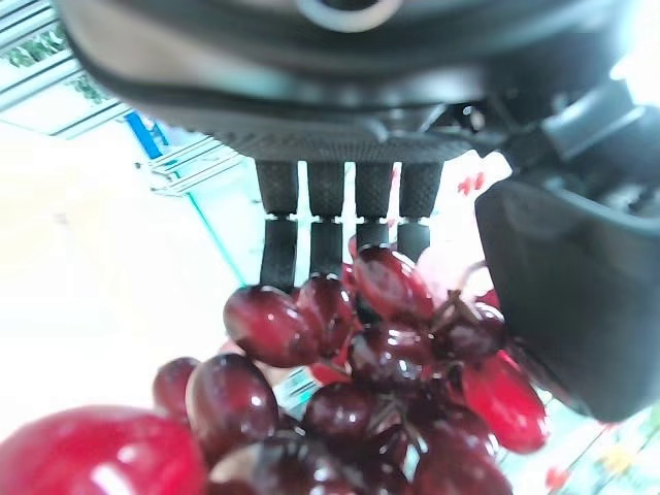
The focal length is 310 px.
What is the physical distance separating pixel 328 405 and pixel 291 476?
1.6cm

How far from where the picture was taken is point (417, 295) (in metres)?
0.085

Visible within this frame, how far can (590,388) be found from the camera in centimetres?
6.6

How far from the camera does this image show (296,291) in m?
0.115

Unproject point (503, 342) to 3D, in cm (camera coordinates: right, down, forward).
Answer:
(4.0, 2.1, 7.8)

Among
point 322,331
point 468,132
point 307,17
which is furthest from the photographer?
point 322,331

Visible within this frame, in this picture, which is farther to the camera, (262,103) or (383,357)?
(383,357)

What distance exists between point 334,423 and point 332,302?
32mm

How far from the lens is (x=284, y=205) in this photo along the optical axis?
0.119m

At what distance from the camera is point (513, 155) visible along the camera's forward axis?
0.061 m

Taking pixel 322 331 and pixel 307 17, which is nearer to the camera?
pixel 307 17

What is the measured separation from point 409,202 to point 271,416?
3.65 inches

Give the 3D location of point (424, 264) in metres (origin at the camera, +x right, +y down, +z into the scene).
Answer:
(0.024, 0.002, 0.094)

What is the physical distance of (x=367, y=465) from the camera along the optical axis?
0.068 m

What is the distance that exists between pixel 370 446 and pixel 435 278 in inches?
1.82

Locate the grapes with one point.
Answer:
(354, 389)

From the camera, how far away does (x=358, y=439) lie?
70 millimetres

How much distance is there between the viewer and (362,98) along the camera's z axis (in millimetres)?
52
